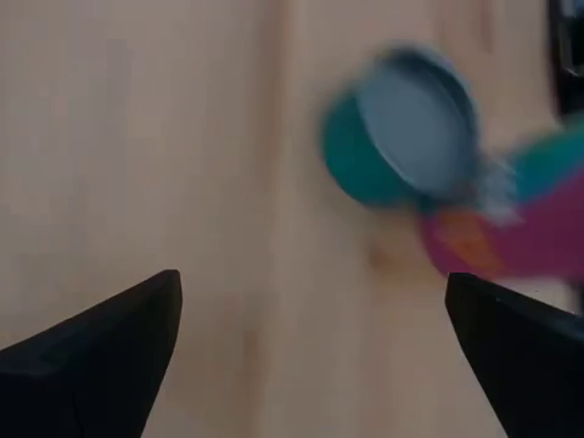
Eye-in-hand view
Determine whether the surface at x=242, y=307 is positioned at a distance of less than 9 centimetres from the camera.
Nope

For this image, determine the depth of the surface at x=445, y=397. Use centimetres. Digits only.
18.6

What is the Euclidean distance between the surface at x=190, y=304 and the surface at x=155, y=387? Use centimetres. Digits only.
5.7

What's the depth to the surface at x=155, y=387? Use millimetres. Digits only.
86

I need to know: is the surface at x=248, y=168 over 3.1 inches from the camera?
Yep

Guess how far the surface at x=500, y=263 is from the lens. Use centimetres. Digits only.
16.7

